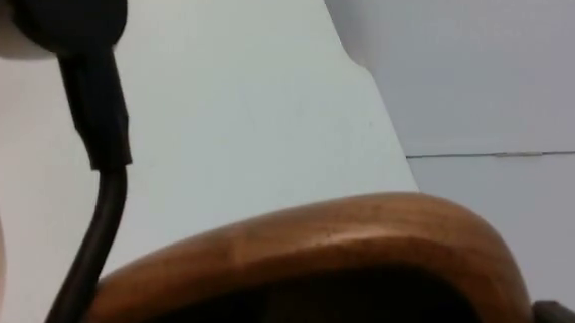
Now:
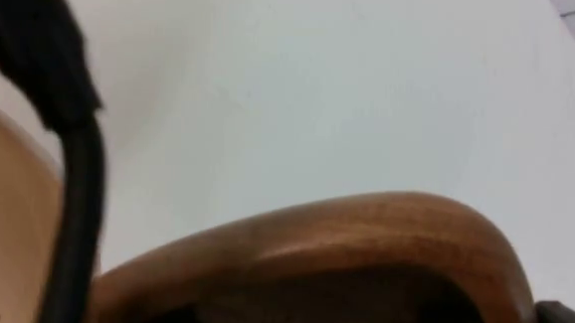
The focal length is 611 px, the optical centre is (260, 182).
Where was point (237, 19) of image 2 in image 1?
[164, 108]
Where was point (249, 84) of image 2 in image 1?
[162, 164]
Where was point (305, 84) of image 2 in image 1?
[207, 175]
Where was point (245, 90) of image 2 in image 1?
[157, 168]
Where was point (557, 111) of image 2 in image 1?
hidden
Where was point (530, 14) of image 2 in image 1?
[389, 160]
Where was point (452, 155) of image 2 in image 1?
hidden
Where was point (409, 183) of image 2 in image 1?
hidden
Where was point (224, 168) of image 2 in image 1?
[124, 234]
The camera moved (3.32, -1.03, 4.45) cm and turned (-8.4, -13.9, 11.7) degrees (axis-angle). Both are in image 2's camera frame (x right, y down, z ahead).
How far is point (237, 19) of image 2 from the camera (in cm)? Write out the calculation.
Same point in image 1: (164, 108)
Lens distortion: small
Corrected for the turn = (164, 108) rotated by (8.4, 13.9, -11.7) degrees = (289, 23)
Shift in x = 289 - 237 = 52 px
Pixels from centre = 289 - 260 = 29 px
Depth = (focal length * move right - pixels from centre * move ahead) / shift = (611 * 3.32 - 29 * 4.45) / 52 = (2028.52 - 129.05) / 52 = 1899.47 / 52 = 36.5 cm
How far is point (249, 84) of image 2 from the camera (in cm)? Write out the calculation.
Same point in image 1: (162, 164)
Lens distortion: small
Corrected for the turn = (162, 164) rotated by (8.4, 13.9, -11.7) degrees = (299, 79)
Shift in x = 299 - 249 = 50 px
Pixels from centre = 299 - 260 = 39 px
Depth = (focal length * move right - pixels from centre * move ahead) / shift = (611 * 3.32 - 39 * 4.45) / 50 = (2028.52 - 173.55) / 50 = 1854.97 / 50 = 37.1 cm
